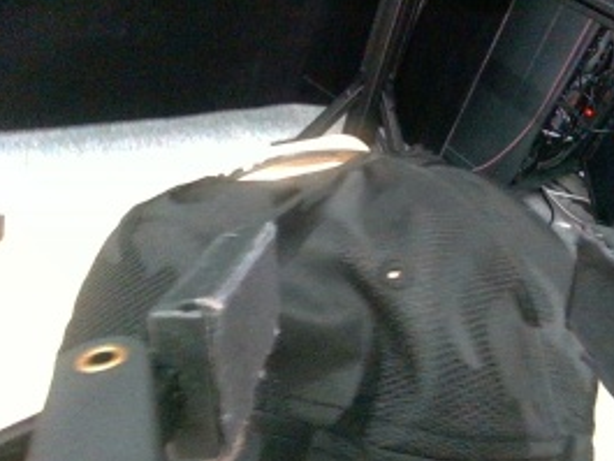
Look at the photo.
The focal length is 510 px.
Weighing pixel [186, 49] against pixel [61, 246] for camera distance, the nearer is pixel [61, 246].
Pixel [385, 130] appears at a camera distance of one hundred sixty-two centimetres.
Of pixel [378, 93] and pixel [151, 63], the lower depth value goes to pixel [151, 63].
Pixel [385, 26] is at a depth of one hundred forty-five centimetres.
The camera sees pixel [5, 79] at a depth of one hundred centimetres.
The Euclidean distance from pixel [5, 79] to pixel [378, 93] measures ninety-nine centimetres.
